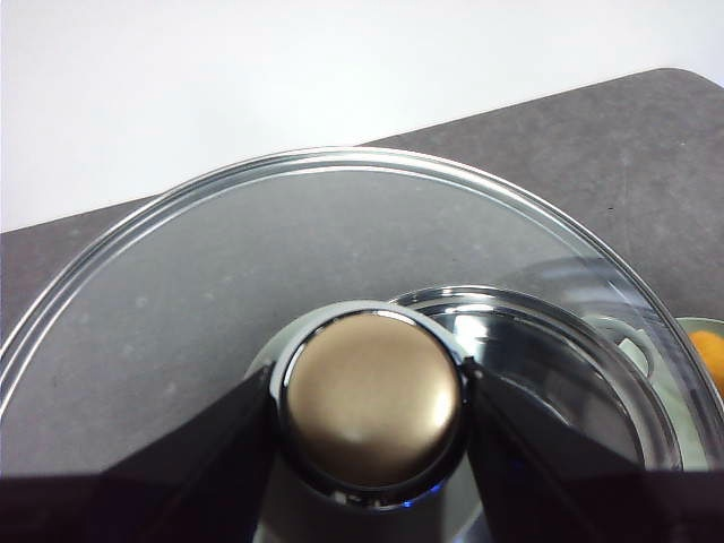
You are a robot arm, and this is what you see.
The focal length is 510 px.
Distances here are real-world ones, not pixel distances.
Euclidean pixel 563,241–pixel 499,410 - 122 mm
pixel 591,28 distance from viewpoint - 818 mm
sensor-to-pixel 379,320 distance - 114 mm
